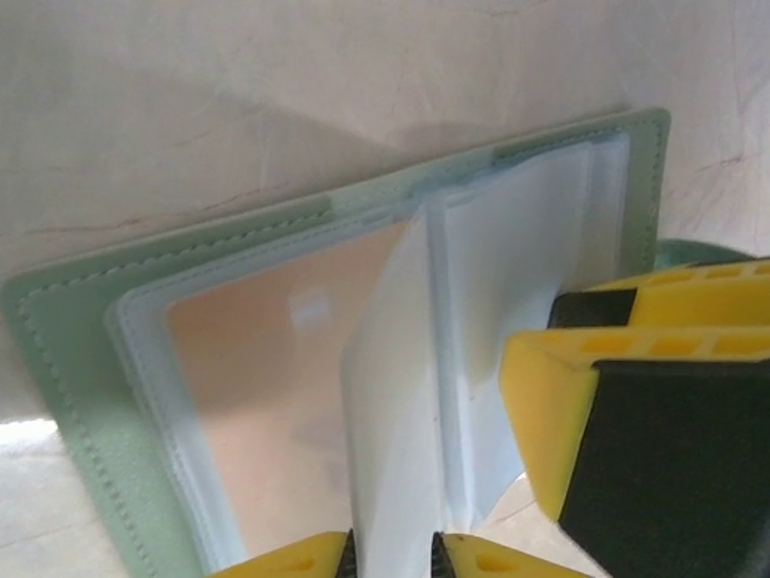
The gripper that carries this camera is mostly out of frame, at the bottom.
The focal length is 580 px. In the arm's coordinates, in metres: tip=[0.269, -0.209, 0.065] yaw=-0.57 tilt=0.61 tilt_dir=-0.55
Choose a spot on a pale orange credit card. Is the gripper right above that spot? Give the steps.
Pale orange credit card: pixel (268, 357)
Spot straight below the gripper: (283, 440)
Offset right in the image: about -0.001 m
Offset up in the image: about 0.020 m
Image right, in the arm's axes = (cos(yaw), sin(yaw)) = (cos(-0.57), sin(-0.57)) = (0.842, -0.540)
Image up, in the arm's axes = (-sin(yaw), cos(yaw)) = (0.540, 0.842)
Move = offset right * image right + offset up * image up = -0.001 * (0.842, -0.540) + 0.020 * (0.540, 0.842) = (0.010, 0.017) m
New position = tip + move = (0.269, -0.209) + (0.010, 0.017) = (0.279, -0.192) m
Length of the move = sqrt(0.010^2 + 0.017^2) = 0.01972 m
Lined up (within 0.02 m)? 0.01972 < 0.02, so yes
